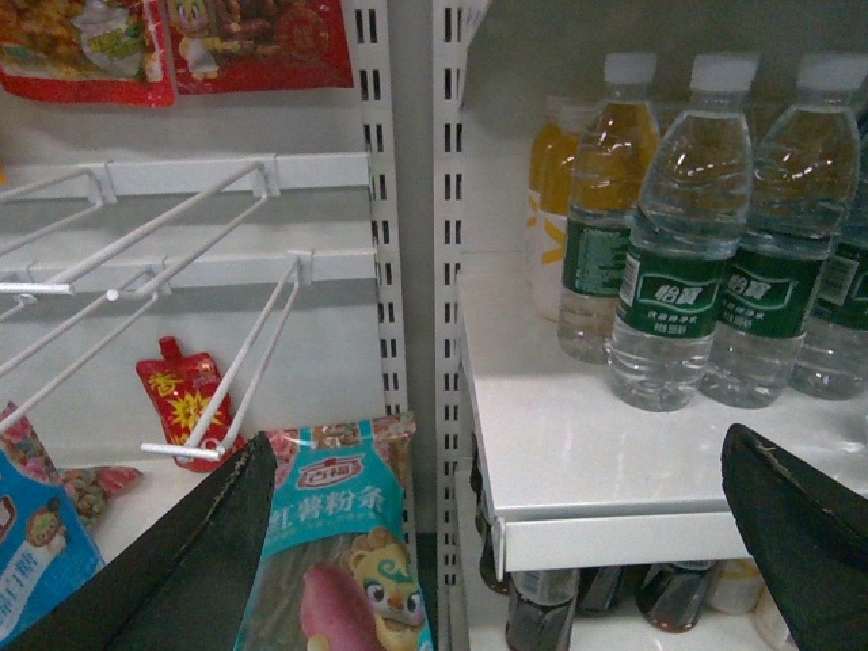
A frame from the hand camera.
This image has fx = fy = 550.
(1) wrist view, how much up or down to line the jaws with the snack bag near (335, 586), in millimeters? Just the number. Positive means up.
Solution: -361
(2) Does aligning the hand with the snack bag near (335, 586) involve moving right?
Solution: no
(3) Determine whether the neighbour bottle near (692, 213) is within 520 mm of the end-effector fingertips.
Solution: yes
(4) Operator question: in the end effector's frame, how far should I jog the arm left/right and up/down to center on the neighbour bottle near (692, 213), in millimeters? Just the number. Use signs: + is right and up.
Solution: [136, -27]
